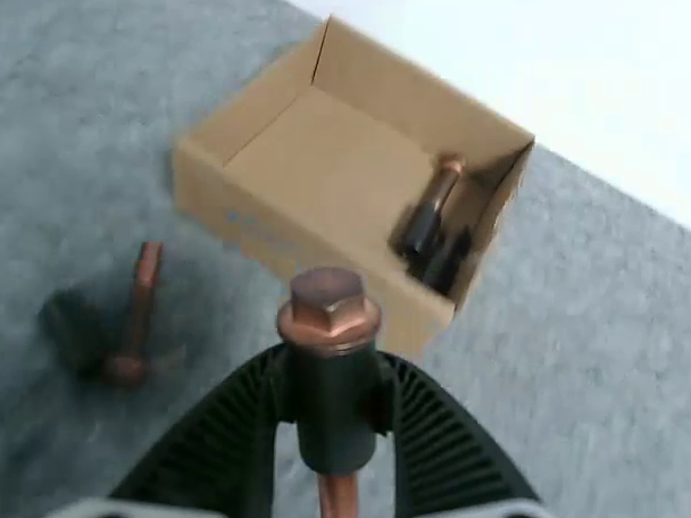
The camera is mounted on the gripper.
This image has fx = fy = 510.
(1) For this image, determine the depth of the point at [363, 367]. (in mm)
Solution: 105 millimetres.
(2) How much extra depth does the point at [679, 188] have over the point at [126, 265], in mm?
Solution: 117 millimetres.
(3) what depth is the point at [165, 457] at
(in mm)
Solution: 85 millimetres.
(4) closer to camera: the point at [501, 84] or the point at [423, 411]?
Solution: The point at [423, 411].
